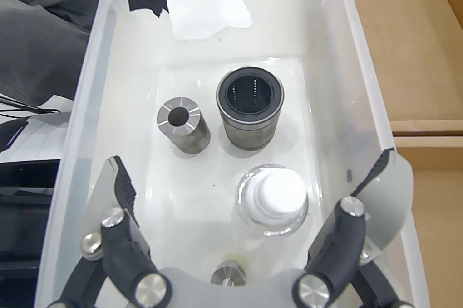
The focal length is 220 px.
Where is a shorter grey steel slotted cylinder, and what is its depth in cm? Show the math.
Location: (183, 129)
Endpoints: (170, 140), (200, 110)
Apparent size = √((200 − 170)² + (140 − 110)²) = 42 px
Real size ≈ 3.6 cm
Distance from the camera = focal length × real size ÷ apparent size = 220 × 3.6 ÷ 42 = 18.9 cm
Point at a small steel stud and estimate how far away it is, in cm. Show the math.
Location: (228, 275)
Endpoints: (213, 273), (245, 273)
Apparent size = 245 − 213 = 32 px
Real size ≈ 2.3 cm
Distance from the camera = focal length × real size ÷ apparent size = 220 × 2.3 ÷ 32 = 15.8 cm
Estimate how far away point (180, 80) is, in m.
0.257
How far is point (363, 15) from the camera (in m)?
0.271
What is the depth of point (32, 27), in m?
0.354
